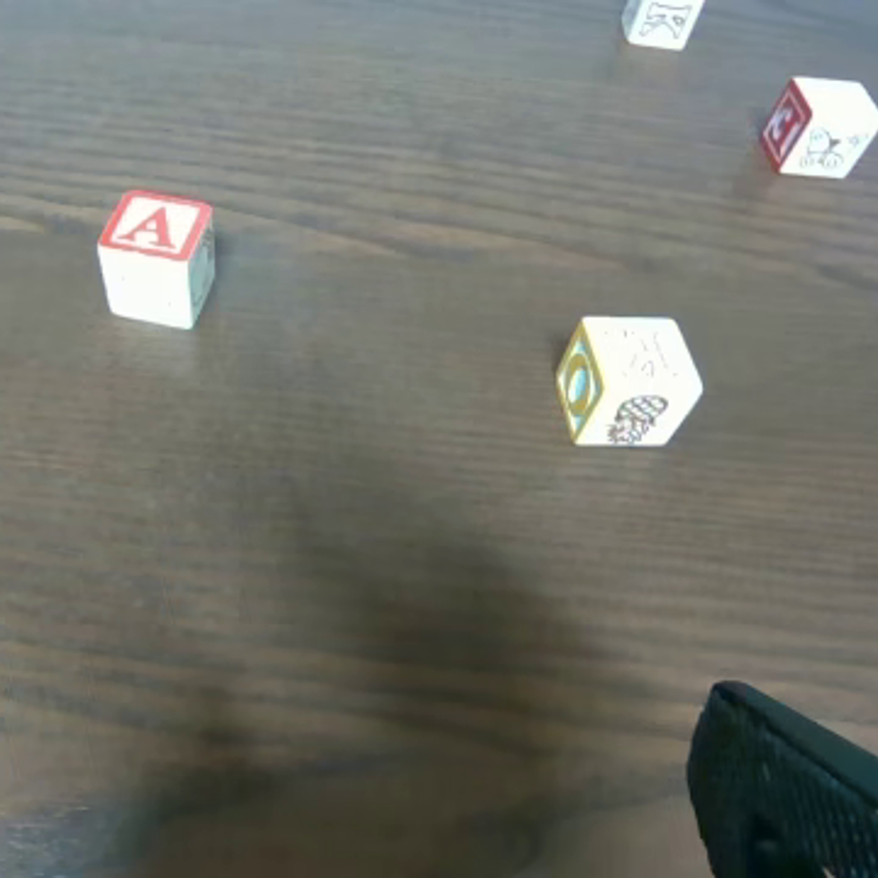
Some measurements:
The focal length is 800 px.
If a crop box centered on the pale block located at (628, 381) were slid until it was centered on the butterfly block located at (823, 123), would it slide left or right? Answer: right
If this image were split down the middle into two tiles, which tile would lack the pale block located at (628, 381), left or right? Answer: left
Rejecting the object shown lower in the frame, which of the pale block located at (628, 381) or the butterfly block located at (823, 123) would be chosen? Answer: the butterfly block
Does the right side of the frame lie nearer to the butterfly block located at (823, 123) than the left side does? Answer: yes
